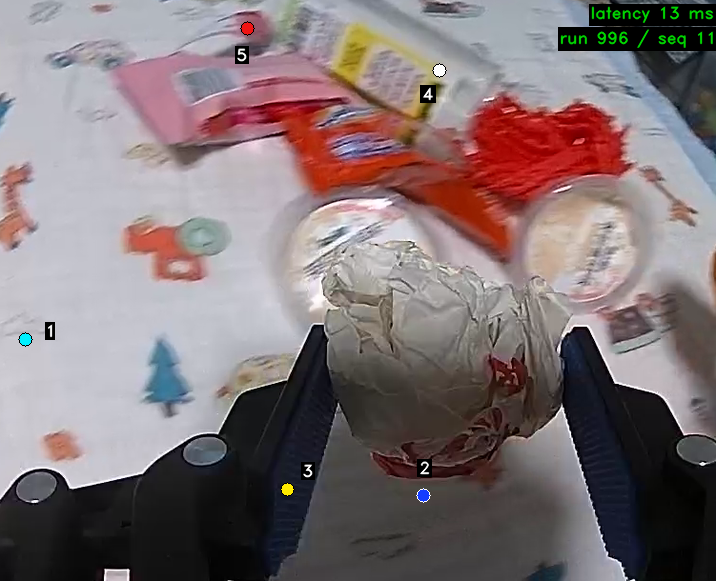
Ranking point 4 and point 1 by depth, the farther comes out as point 4.
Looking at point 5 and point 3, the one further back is point 5.
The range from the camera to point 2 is 20.6cm.
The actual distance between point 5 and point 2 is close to 26.1cm.
